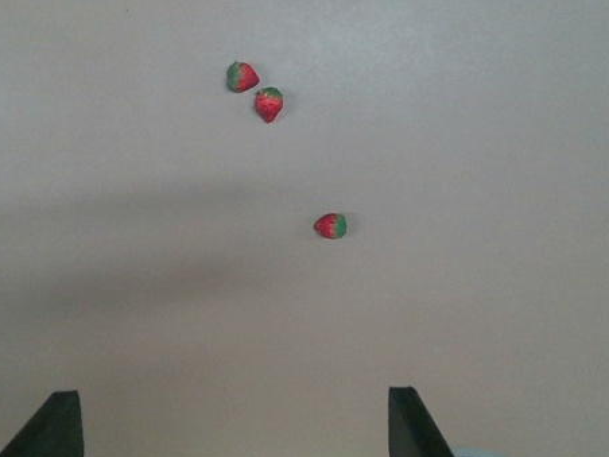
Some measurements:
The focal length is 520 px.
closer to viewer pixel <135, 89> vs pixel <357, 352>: pixel <135, 89>
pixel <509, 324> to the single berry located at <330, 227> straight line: 268 mm
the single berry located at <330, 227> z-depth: 617 mm
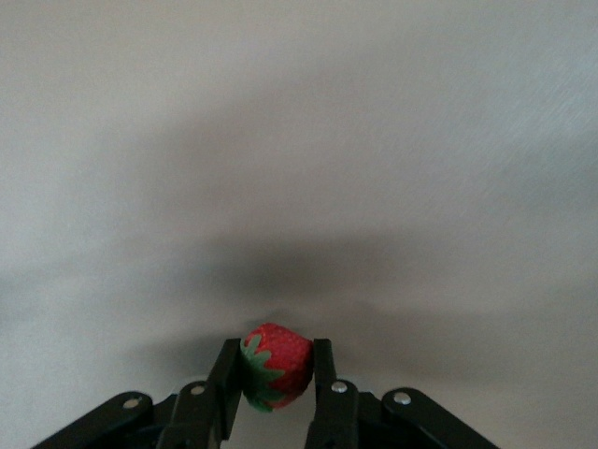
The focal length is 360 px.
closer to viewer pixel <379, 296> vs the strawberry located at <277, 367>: the strawberry located at <277, 367>
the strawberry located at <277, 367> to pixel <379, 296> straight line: 72 mm
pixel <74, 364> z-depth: 250 mm
